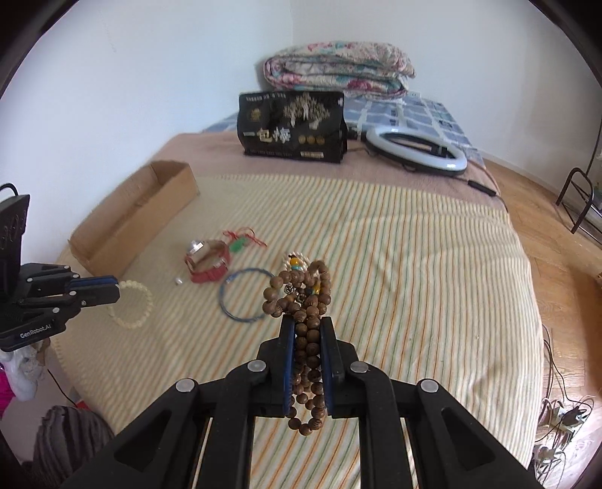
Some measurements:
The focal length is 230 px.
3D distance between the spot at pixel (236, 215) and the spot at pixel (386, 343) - 27.8 cm
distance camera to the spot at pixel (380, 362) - 19.7 cm
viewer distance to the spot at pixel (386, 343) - 20.9 cm
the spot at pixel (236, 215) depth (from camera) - 34.8 cm
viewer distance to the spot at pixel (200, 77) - 63.7 cm
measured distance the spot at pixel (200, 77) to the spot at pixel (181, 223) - 75.3 cm
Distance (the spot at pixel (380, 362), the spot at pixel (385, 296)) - 7.5 cm
